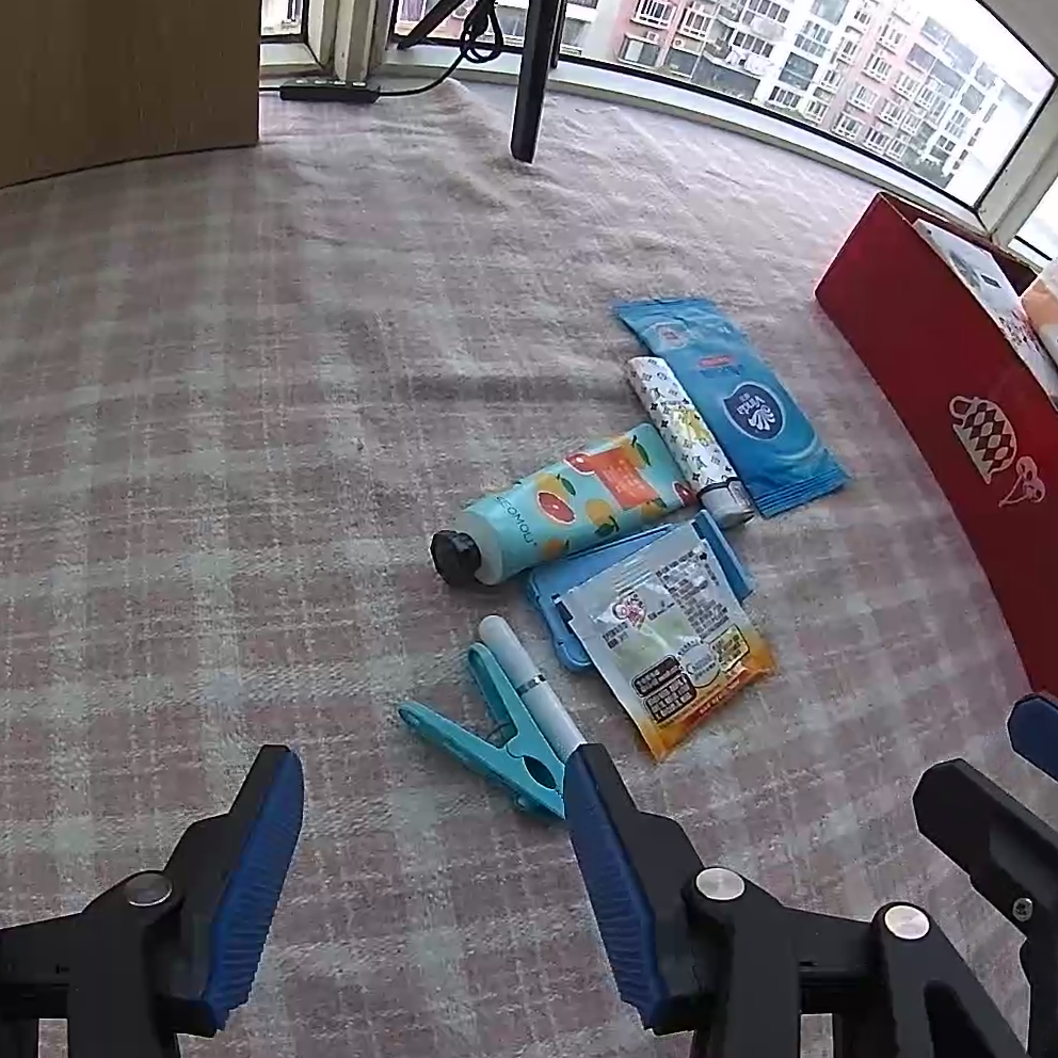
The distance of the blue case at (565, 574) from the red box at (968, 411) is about 10.1 inches.
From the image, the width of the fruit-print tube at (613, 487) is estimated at 1.2 inches.
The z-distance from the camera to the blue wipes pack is 10.4 inches.
